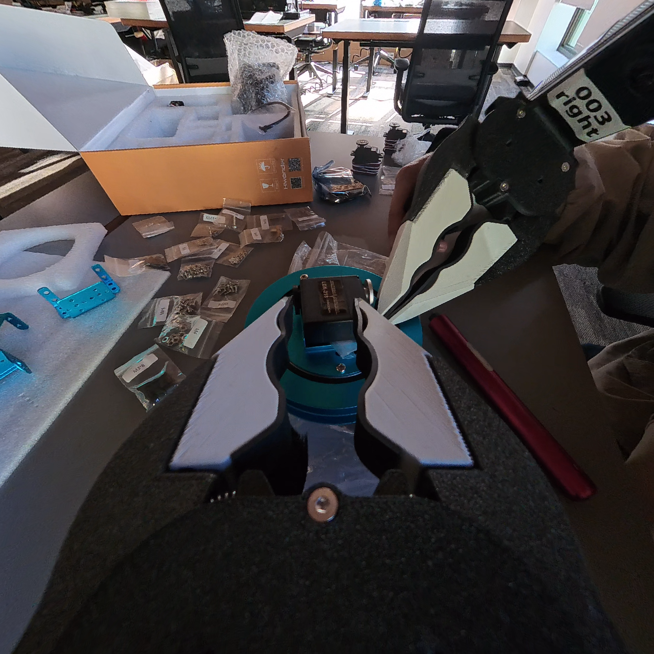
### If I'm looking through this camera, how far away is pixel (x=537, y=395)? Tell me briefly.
Approximately 23.6 cm.

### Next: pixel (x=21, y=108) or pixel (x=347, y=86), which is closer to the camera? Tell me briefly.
pixel (x=21, y=108)

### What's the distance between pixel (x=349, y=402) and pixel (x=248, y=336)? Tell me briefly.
7.7 cm

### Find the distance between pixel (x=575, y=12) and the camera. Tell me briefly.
Maybe 311.4 cm.

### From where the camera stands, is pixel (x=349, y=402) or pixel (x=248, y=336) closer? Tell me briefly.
The closer one is pixel (x=248, y=336).

